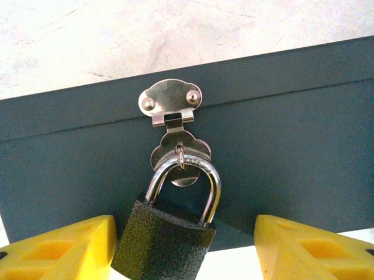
**I want to touch the metal hasp near (172,105). How should I move, in my own frame in cm? Just the number. Use signs: + is right and down and forward.**
(-0.5, -4.6, 1.7)

**Relative to the gripper, how far over to the left or right is the dark-blue box near (292,146) in cm? Just the number. Count right as positive.**
4.4

**How far must the arm move sideways so the gripper is aligned with the padlock near (166,240) in cm? Just the number. Positive means right.**
-0.7

**how far do I still have to push forward to be even with the dark-blue box near (292,146)
Answer in cm. Just the number.**
1.4

**Looking at this photo, what's the depth of the padlock near (166,240) in cm? Just the number.**
7.8

